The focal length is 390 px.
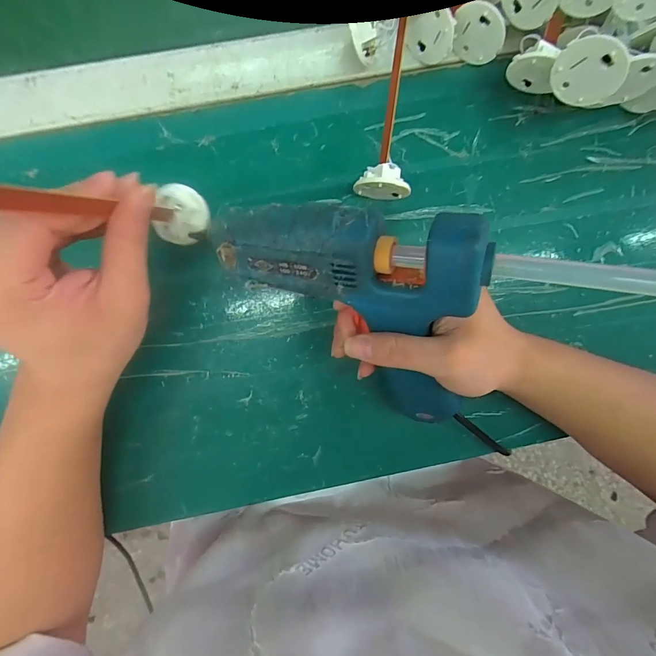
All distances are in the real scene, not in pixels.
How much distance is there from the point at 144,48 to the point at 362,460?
1.132 ft

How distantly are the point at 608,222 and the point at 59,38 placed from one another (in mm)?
427

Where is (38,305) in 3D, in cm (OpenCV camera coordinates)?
(-12.3, -0.9, 16.4)

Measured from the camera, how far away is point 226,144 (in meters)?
0.279

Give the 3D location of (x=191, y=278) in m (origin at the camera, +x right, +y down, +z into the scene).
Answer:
(-0.100, -0.036, 0.283)

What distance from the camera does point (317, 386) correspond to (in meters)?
0.301

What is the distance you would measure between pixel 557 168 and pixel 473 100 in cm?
8.4

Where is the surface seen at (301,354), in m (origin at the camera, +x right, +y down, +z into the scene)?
(-0.020, 0.021, 0.297)

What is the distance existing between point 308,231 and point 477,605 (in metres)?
0.220

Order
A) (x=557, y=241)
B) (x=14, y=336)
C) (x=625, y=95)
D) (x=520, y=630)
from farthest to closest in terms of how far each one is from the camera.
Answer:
(x=557, y=241) → (x=625, y=95) → (x=520, y=630) → (x=14, y=336)

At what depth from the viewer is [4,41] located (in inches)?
10.76

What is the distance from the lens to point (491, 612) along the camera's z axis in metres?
0.203

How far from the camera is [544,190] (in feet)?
0.983

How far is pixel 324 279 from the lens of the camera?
207 mm

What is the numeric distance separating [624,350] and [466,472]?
0.169 m

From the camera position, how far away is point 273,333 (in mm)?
295

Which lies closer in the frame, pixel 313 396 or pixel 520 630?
pixel 520 630

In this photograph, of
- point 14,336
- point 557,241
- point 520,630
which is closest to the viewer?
point 14,336

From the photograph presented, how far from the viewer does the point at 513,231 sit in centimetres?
29.9

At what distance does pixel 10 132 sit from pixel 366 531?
37.8cm

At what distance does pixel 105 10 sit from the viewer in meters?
0.272

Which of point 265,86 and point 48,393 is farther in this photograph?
point 265,86

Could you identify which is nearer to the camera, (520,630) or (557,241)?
(520,630)
